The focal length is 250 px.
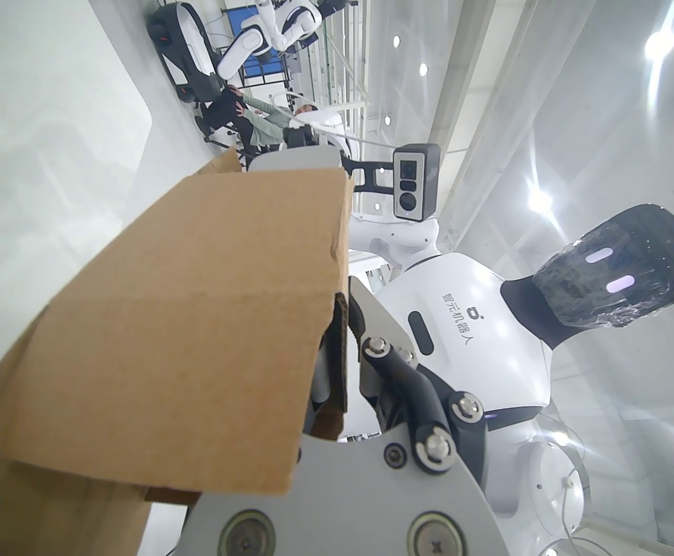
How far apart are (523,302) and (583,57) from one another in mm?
4513

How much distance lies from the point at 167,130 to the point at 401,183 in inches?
89.10

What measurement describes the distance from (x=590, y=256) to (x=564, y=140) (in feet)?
14.338

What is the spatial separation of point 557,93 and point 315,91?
14.607 ft

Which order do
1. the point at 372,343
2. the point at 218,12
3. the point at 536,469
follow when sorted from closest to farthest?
the point at 372,343
the point at 536,469
the point at 218,12

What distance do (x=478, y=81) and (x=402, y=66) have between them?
69.19 inches

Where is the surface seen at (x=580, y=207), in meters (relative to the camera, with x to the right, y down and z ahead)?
(3.224, -0.966, 3.228)

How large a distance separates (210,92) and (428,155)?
253.8cm

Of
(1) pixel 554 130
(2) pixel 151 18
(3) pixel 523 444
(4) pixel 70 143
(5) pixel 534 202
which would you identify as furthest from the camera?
(5) pixel 534 202

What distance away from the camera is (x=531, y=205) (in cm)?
397.6

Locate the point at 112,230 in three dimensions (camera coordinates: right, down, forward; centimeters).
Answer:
(-31.5, -6.5, 32.8)

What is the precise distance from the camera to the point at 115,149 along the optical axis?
358mm

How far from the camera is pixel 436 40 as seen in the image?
407.7 centimetres

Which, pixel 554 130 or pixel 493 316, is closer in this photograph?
pixel 493 316

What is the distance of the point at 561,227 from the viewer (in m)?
3.529

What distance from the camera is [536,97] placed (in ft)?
11.211

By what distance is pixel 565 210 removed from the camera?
343.9 cm

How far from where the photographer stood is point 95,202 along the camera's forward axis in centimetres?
30.6

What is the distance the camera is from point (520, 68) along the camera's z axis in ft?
11.601

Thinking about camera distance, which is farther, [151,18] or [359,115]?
[359,115]

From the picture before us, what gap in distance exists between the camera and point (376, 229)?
519 millimetres

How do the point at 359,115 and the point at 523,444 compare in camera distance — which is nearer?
the point at 523,444

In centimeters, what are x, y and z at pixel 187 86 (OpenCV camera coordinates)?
(-126.2, -154.7, 192.7)
